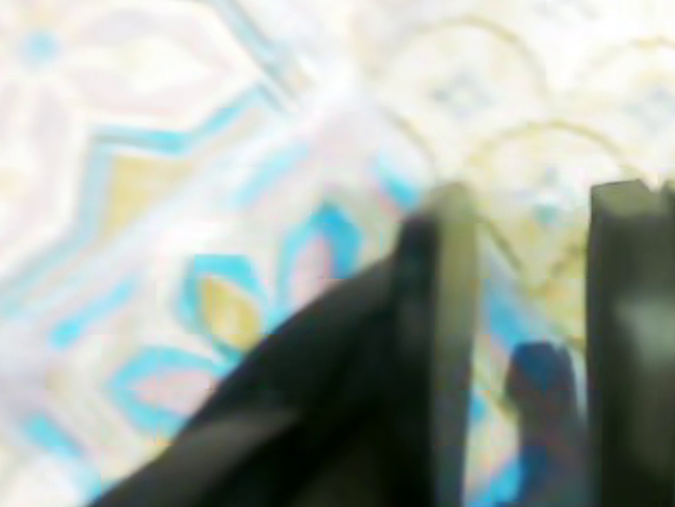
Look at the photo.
> Is the separation between the spot at pixel (x=305, y=483) and the camera under 0.2 metres? (yes/no)
Yes
> I'd like to know the distance between the spot at pixel (x=320, y=115) and the spot at pixel (x=112, y=373).
0.063 metres
> Looking at this photo, what's the depth of the spot at pixel (x=286, y=452)?
0.080 metres
